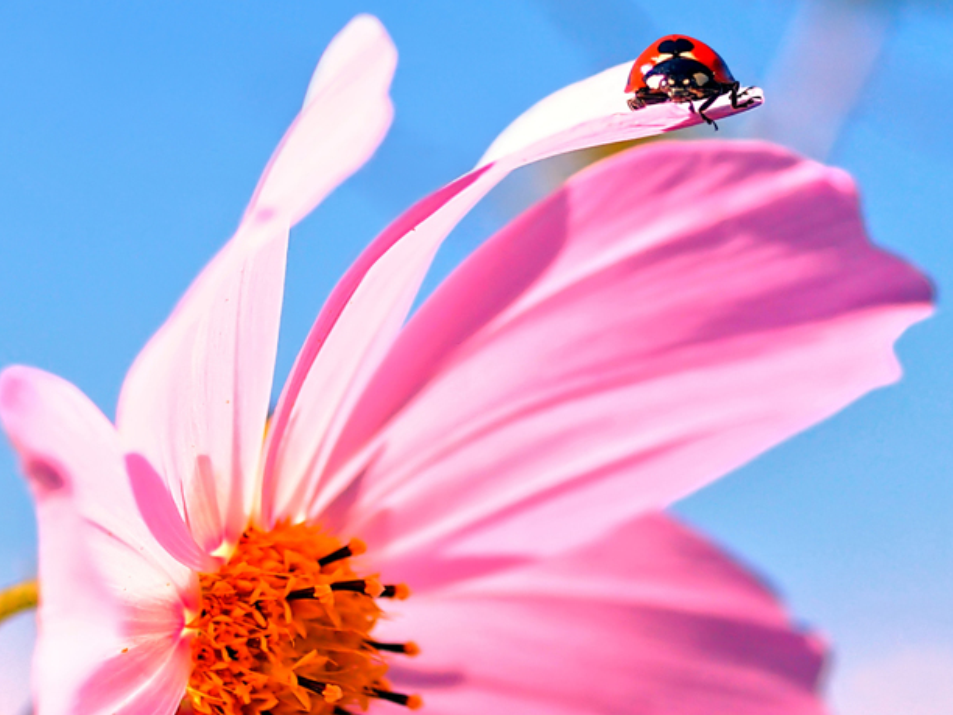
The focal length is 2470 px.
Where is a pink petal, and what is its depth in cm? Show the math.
Pixel: (620, 354)
Edges: (329, 516), (860, 220)
Apparent span = √((860 − 329)² + (516 − 220)²) = 608 px
Real span ≈ 3.6 cm
Depth = focal length × real span ÷ apparent span = 2470 × 3.6 ÷ 608 = 14.6 cm
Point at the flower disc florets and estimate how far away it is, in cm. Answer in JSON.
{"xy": [291, 648], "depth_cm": 15.2}
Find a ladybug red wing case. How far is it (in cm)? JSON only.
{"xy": [681, 75], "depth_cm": 13.2}
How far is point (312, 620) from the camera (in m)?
0.15
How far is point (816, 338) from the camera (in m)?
0.14
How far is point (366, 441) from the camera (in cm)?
15.5
